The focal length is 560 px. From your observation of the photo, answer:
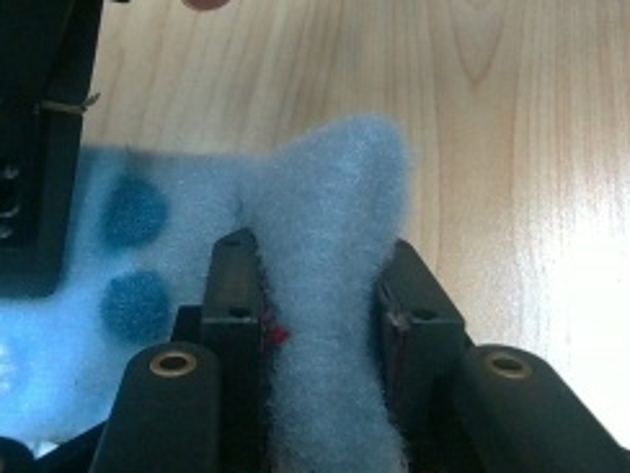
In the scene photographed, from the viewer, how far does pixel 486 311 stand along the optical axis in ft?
0.510

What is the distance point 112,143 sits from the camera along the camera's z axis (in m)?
0.194

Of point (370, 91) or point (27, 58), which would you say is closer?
point (27, 58)

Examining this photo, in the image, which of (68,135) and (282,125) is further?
(282,125)

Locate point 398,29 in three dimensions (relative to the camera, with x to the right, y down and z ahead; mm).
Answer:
(28, -70, 198)

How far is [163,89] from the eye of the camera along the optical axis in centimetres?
20.1

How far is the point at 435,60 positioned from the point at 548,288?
82 mm

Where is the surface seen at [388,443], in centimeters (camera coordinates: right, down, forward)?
(1.0, 2.8, 7.7)

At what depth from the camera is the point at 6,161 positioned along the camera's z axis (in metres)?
0.086

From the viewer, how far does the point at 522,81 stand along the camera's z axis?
18.3 centimetres

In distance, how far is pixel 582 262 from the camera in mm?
158

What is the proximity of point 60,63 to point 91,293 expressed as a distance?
0.131 feet

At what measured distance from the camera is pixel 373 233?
93 mm

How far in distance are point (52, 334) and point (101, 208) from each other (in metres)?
0.025

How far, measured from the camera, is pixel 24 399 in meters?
0.096

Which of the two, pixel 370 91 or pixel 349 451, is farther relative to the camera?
pixel 370 91

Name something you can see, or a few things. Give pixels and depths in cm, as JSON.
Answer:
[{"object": "fluffy blue glove", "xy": [96, 285], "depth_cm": 9.8}, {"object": "wooden table", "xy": [613, 143], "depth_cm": 17.1}]

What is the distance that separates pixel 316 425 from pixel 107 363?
44 mm
